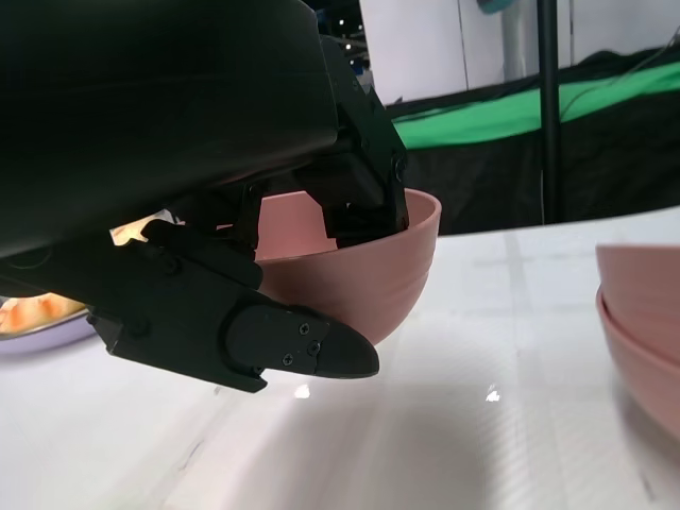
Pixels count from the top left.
Is distance camera to the bowl at (394, 266) smaller than 0.3 m? Answer yes or no. Yes.
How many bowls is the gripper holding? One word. One
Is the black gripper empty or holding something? The gripper is holding a pink bowl.
Estimate depth: the point at (585, 311). 0.280 m.
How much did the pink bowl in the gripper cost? I can't tell the bowl's price from the photo.
So how far away from us is the table at (521, 319) in this picture? 0.289 m.
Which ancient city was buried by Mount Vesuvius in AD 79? Pompeii was buried when Mount Vesuvius erupted in AD 79.
